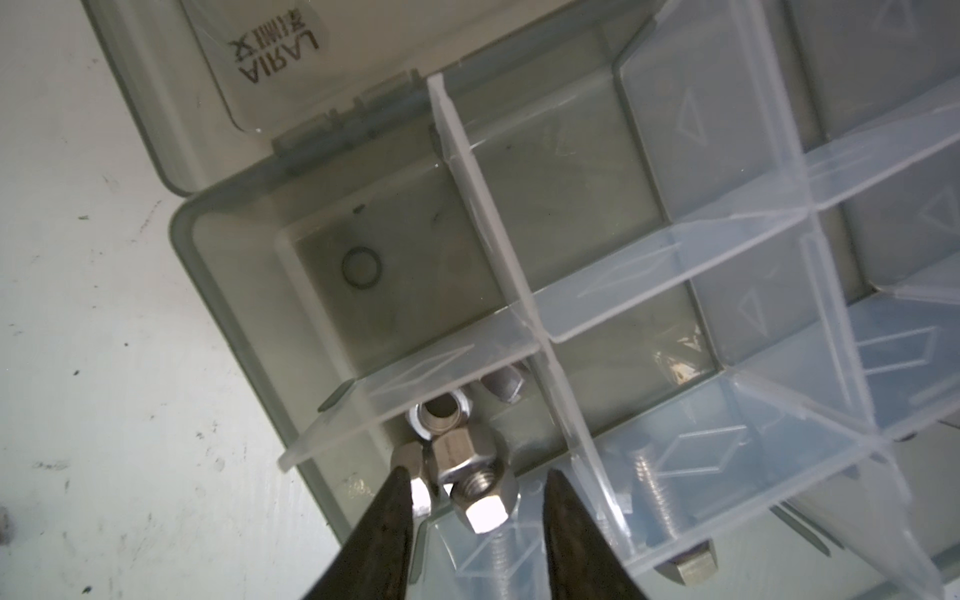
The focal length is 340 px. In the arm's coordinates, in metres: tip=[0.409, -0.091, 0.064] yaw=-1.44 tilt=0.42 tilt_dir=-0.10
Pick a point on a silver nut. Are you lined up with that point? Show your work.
Silver nut: pixel (485, 494)
Where the gripper would land: (472, 441)
Gap right in the picture ≈ 0.005 m
Gap up in the picture ≈ -0.018 m
Picture right, in the arm's axes = (cos(yaw), sin(yaw)) = (cos(-1.44), sin(-1.44)) = (0.130, -0.991)
Picture up, in the arm's axes = (-sin(yaw), cos(yaw)) = (0.991, 0.130)
Move = gap right · picture right + gap up · picture up = 0.005 · (0.130, -0.991) + (-0.018) · (0.991, 0.130) = (-0.017, -0.007) m
Target = tip + move = (0.409, -0.091) + (-0.017, -0.007) = (0.392, -0.098) m
Distance to move = √((-0.017)² + (-0.007)²) = 0.018 m
Lined up (within 0.02 m)? 0.018 < 0.02, so yes
